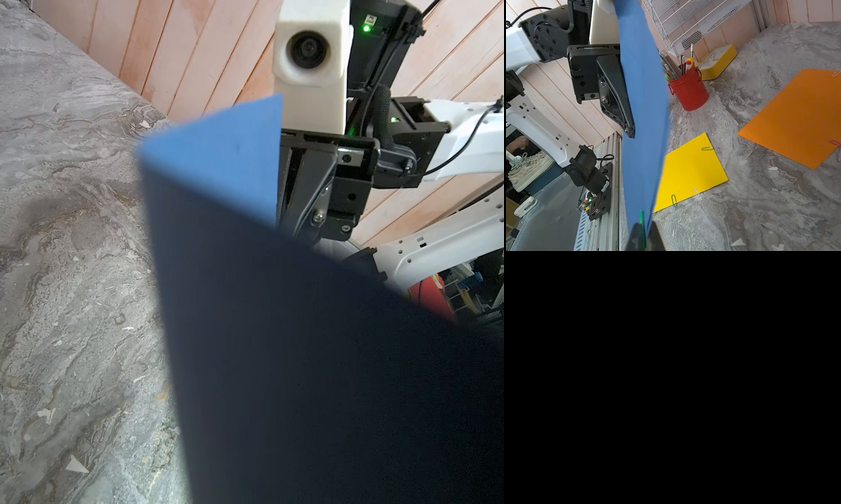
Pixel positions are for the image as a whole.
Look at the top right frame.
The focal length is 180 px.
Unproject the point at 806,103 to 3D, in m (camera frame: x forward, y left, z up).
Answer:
(0.399, -0.258, 0.039)

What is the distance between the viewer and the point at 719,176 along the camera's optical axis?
0.371m

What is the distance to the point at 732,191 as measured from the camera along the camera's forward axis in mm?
337

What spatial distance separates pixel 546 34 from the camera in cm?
22.9

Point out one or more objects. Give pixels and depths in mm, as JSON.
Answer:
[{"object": "green clip", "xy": [642, 222], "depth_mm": 90}, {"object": "pot", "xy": [689, 91], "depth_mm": 564}, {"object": "orange sheet", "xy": [821, 113], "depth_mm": 367}]

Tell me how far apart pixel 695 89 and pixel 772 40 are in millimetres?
306

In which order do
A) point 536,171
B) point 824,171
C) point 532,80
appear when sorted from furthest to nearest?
1. point 536,171
2. point 532,80
3. point 824,171

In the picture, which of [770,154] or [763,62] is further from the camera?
[763,62]

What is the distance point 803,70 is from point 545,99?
873mm

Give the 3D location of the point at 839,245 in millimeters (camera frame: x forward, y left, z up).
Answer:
(233, -188, -130)

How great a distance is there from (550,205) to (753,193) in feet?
2.460

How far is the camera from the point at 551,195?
0.702 meters

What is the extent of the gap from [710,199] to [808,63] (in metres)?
0.387

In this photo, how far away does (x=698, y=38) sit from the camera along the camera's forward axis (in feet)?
2.012

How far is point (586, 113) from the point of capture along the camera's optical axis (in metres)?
0.751

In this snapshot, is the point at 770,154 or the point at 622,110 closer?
the point at 622,110

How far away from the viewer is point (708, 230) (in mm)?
307

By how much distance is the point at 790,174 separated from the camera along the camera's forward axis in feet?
1.030
